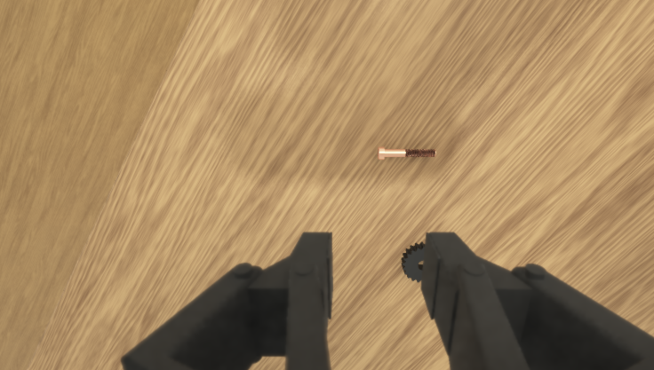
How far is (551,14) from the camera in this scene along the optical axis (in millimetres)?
186

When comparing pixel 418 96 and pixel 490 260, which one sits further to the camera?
pixel 490 260

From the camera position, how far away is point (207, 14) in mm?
202

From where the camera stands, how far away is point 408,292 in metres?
0.27

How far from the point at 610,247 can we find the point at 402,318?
0.597 ft

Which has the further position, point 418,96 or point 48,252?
point 48,252

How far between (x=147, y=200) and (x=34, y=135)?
3.137ft

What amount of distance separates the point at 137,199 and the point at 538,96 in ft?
1.01

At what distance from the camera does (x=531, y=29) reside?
0.19 meters

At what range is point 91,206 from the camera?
988 mm

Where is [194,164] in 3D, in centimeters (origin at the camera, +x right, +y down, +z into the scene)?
(-10.0, -1.6, 24.2)

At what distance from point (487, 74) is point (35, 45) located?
1088 millimetres

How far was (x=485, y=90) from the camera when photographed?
20.6 cm

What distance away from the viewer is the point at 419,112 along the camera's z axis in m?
0.21

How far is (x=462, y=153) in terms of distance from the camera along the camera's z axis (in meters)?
0.22

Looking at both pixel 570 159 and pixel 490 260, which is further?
pixel 490 260

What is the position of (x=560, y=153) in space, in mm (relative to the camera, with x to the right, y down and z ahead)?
(172, -23, 217)
